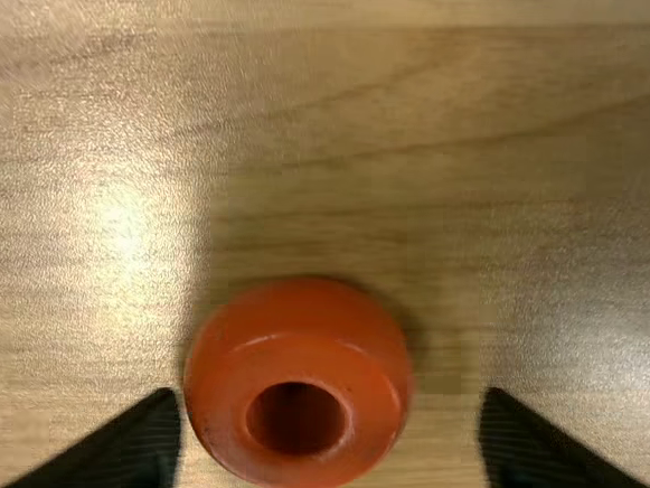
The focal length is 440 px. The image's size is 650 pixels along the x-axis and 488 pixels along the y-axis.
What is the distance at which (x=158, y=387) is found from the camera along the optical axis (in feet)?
0.319

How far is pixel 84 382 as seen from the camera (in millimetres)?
97

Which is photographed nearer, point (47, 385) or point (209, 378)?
point (209, 378)

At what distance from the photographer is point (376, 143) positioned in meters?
0.076

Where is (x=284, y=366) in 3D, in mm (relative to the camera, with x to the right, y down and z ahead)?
(-7, 20, 71)

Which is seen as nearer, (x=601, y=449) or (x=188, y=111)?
(x=188, y=111)

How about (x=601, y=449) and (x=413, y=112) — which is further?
(x=601, y=449)

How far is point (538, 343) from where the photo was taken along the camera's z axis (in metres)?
0.093

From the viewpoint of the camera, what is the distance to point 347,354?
7.1 cm

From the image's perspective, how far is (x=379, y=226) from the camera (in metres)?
0.082

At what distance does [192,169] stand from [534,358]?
81 mm

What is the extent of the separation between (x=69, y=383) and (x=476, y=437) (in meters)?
0.095

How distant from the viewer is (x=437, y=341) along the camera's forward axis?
9.2cm

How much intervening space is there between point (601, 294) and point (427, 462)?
0.057 metres

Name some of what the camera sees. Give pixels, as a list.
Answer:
- orange ring (340, 368)

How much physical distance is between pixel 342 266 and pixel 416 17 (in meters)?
0.045

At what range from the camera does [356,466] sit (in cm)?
8.0

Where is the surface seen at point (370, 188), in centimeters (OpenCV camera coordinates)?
(0.8, -1.0, 8.0)
